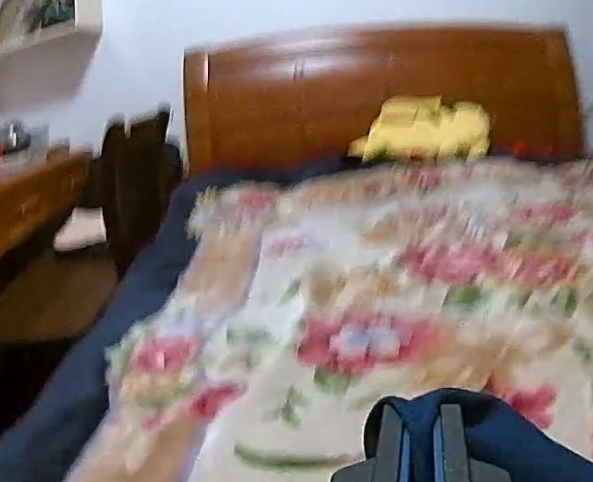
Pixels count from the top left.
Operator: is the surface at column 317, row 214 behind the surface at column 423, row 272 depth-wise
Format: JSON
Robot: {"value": true}
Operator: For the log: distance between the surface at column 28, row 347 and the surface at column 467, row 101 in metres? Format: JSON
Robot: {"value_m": 1.48}
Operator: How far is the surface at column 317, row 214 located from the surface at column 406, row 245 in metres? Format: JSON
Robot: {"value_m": 0.33}
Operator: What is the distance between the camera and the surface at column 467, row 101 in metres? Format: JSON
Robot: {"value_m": 1.70}
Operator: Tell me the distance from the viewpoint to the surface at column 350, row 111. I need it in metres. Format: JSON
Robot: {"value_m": 1.72}
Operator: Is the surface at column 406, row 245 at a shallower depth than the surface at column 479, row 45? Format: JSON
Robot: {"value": true}
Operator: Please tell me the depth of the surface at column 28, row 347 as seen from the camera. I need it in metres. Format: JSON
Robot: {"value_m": 1.04}
